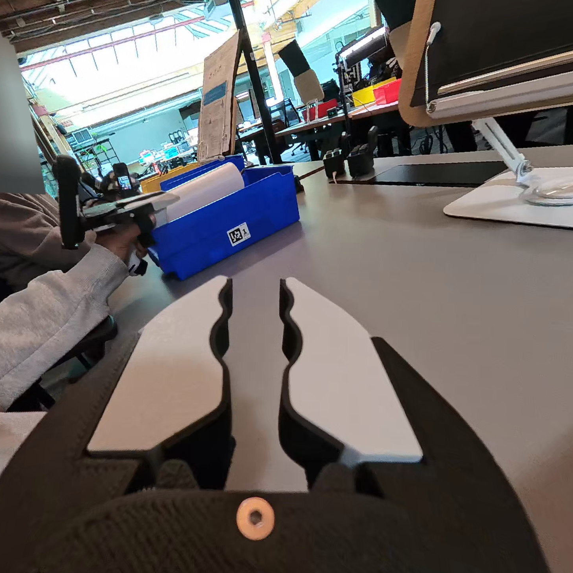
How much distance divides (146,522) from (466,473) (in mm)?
59

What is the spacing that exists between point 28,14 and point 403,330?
6847 millimetres

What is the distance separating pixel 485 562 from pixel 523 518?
0.01 metres

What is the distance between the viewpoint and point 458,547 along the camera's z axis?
5.2 centimetres

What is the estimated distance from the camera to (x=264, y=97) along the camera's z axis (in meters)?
1.63

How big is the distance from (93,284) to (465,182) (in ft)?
1.98

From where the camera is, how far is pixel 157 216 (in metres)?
0.50

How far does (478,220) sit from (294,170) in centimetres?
76.7

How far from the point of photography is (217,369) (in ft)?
0.27

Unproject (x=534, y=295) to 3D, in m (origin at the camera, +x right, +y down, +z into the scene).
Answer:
(0.205, 0.009, 0.287)

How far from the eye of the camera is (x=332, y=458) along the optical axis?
0.07m

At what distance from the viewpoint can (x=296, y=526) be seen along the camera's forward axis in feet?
0.16

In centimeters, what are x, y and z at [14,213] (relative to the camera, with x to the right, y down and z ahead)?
(-80.7, -21.5, 87.9)

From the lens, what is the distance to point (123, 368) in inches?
3.08

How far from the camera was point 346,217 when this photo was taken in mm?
579

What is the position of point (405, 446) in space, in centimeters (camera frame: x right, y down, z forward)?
(2.4, 3.3, 6.7)

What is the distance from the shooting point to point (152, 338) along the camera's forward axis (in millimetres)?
89
